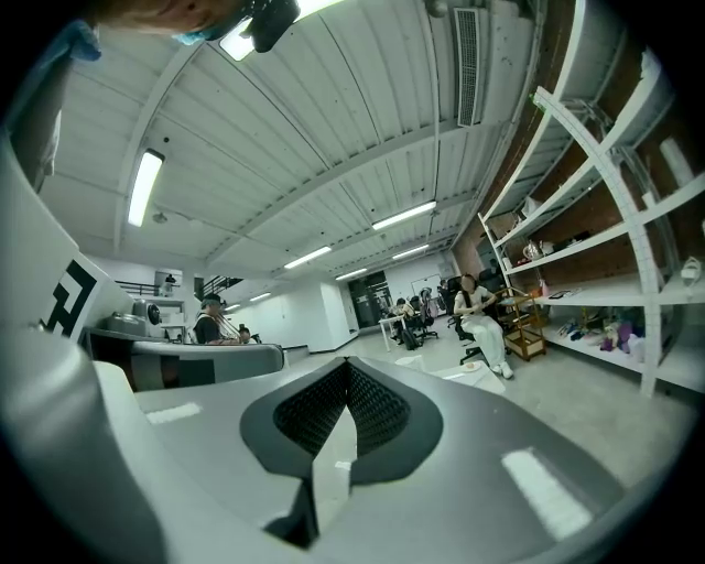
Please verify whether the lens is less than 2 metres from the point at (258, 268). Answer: No
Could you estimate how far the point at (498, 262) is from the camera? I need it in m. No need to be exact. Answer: Approximately 2.4 metres
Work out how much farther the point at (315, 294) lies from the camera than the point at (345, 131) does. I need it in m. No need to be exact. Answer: Approximately 3.9 metres
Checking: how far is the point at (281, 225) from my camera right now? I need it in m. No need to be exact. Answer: Approximately 2.8 metres
